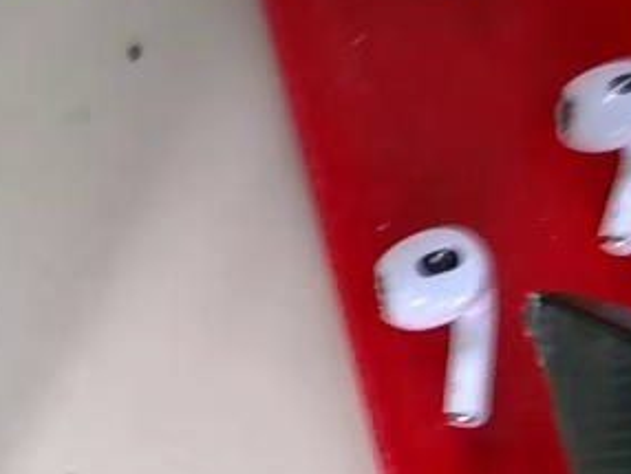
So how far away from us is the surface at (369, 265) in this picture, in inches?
7.2 inches

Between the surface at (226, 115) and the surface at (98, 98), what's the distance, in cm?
2.7 centimetres

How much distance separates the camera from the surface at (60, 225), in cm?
17.5 centimetres

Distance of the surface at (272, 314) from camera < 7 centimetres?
No

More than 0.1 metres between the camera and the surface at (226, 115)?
Yes

